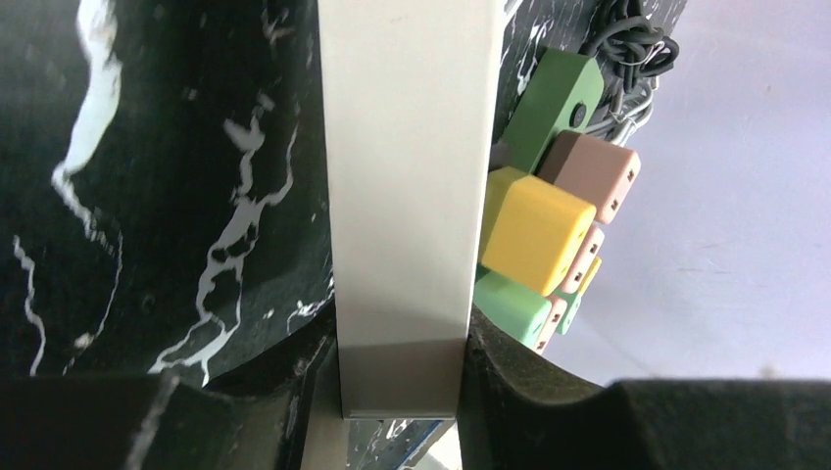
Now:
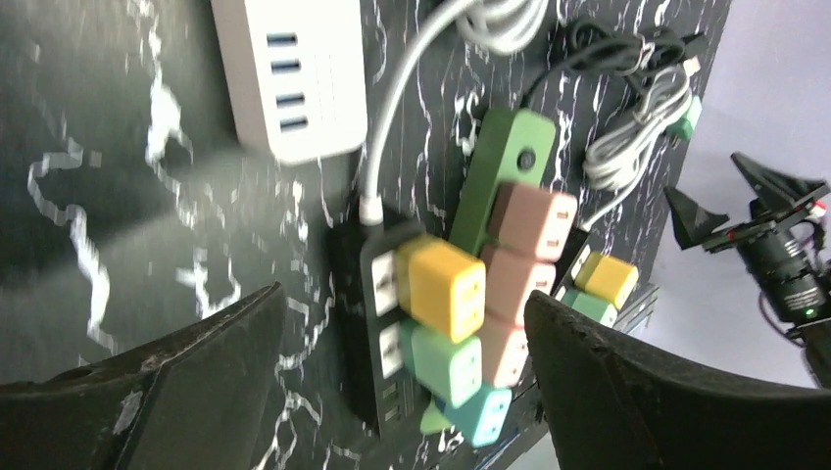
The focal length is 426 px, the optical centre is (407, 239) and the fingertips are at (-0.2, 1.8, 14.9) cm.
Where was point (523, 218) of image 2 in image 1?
[585, 172]
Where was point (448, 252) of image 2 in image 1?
[554, 190]
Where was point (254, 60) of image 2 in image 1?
out of view
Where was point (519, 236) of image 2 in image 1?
[578, 191]
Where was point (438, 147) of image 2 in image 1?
[505, 75]
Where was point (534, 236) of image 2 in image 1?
[603, 195]
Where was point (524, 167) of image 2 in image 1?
[575, 123]
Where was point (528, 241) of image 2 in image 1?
[593, 198]
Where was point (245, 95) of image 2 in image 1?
out of view
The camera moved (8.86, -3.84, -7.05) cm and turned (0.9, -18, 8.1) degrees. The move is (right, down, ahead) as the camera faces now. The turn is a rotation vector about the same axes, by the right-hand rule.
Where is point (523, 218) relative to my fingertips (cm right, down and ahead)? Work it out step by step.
Match in image 1: (585, 172)
Lens distortion: small
Without the rotation = (585, 172) rotated by (-0.9, 18, -8.1) degrees = (757, 125)
Shift in x = 757 − 523 = 234 px
Pixels from centre = 757 − 407 = 350 px
Depth = (focal length × move right − pixels from centre × move ahead) ÷ shift = (426 × 8.86 − 350 × (-7.05)) ÷ 234 = (3774.36 − (-2467.5)) ÷ 234 = 6241.86 ÷ 234 = 26.7 cm
Right of the camera = (x − centre x) × depth ÷ focal length = (523 − 407) × 26.7 ÷ 426 = 7.3 cm
Down from the camera = (y − centre y) × depth ÷ focal length = (218 − 239) × 26.7 ÷ 426 = -1.3 cm
From the fingertips = (right, down, depth) − fingertips = (7.3, -1.3, 26.7) − (-0.2, 1.8, 14.9) = (7.5, -3.1, 11.8) cm
Is that point where the fingertips would close? no
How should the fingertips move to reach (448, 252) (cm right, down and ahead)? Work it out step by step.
Match in image 1: (554, 190)
Lens distortion: small
Without the rotation = (554, 190) rotated by (-0.9, 18, -8.1) degrees = (717, 154)
Shift in x = 717 − 448 = 269 px
Pixels from centre = 717 − 407 = 310 px
Depth = (focal length × move right − pixels from centre × move ahead) ÷ shift = (426 × 8.86 − 310 × (-7.05)) ÷ 269 = (3774.36 − (-2185.5)) ÷ 269 = 5959.86 ÷ 269 = 22.2 cm
Right of the camera = (x − centre x) × depth ÷ focal length = (448 − 407) × 22.2 ÷ 426 = 2.1 cm
Down from the camera = (y − centre y) × depth ÷ focal length = (252 − 239) × 22.2 ÷ 426 = 0.7 cm
From the fingertips = (right, down, depth) − fingertips = (2.1, 0.7, 22.2) − (-0.2, 1.8, 14.9) = (2.3, -1.1, 7.3) cm
Is that point where the fingertips would close? no
